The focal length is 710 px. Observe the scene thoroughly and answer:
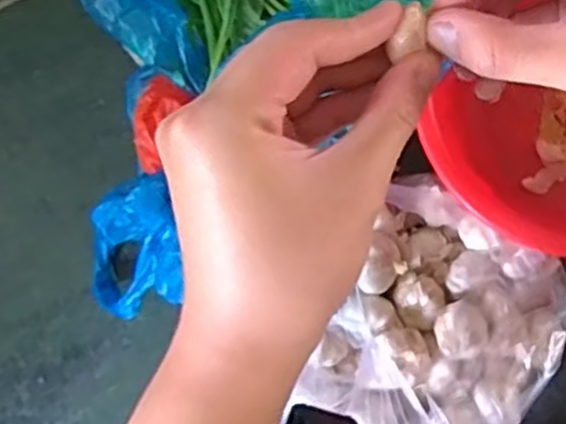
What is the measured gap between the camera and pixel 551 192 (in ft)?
2.478

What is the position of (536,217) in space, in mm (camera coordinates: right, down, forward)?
(282, 10, 760)

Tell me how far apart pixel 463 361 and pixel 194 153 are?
533 mm

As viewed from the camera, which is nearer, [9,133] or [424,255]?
[424,255]

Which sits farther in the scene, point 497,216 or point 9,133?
point 9,133

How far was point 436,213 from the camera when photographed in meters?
0.736

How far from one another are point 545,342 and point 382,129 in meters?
0.509

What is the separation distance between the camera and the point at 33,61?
3.111 feet

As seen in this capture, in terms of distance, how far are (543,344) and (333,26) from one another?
0.536 m

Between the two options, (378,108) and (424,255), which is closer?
(378,108)

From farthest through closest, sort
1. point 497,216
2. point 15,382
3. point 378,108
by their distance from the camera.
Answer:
1. point 15,382
2. point 497,216
3. point 378,108

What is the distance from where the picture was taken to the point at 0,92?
0.950 m

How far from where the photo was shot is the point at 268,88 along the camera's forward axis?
0.245 meters

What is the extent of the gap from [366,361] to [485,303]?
12.6 centimetres

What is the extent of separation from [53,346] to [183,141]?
2.300 feet

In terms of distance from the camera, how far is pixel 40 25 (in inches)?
37.81

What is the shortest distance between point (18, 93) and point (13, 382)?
327 millimetres

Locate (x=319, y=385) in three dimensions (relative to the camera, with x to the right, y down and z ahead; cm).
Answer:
(4.1, 16.5, 71.5)

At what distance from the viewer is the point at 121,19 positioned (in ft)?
2.317

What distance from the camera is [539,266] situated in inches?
26.21

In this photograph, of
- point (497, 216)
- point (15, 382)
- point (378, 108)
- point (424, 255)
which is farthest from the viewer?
point (15, 382)

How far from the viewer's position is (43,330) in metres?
0.906

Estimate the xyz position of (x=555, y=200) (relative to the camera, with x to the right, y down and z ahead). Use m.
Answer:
(0.303, -0.010, 0.755)
